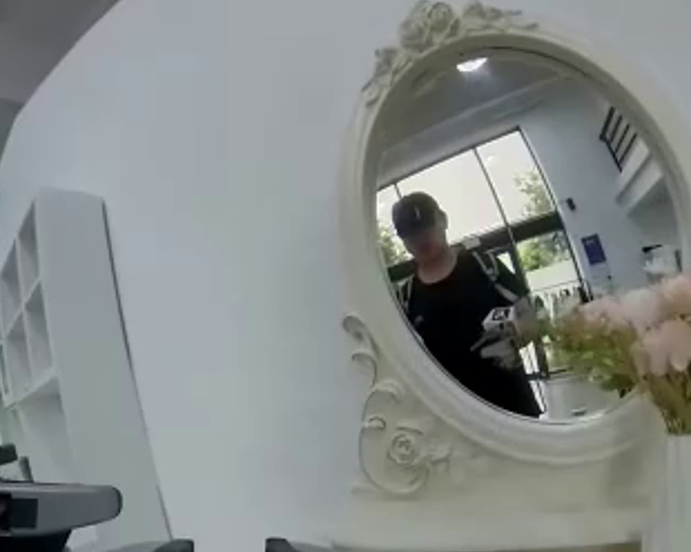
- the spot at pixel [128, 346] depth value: 90.2 centimetres
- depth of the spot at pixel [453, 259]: 55.6 centimetres
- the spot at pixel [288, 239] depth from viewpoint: 68.2 centimetres
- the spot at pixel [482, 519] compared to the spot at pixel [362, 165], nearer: the spot at pixel [482, 519]
